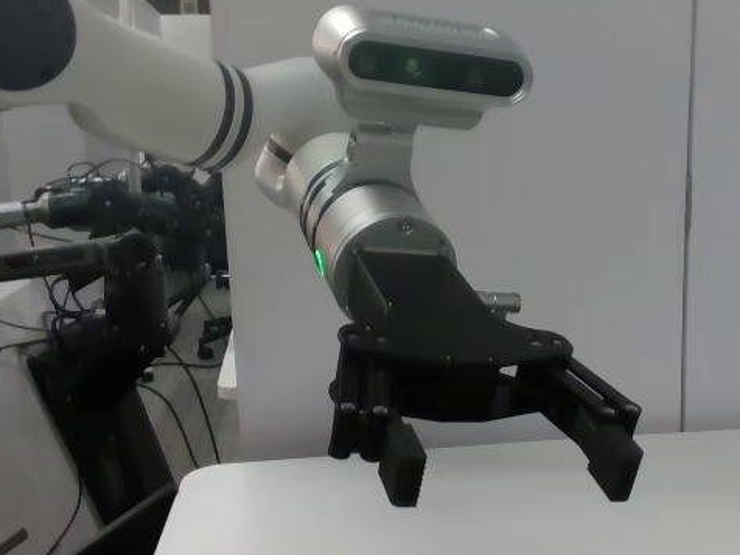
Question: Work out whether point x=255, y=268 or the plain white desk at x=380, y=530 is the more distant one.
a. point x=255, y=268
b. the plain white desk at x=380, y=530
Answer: a

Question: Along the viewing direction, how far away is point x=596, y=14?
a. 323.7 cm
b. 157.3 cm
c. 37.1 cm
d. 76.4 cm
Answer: d

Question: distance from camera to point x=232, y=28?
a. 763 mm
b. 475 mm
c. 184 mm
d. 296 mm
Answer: a

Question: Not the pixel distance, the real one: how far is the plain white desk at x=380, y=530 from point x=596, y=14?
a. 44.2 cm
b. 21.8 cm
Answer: a

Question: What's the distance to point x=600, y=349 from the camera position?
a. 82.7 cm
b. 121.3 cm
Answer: a

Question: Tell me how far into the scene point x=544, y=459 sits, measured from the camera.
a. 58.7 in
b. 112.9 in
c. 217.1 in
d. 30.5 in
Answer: d

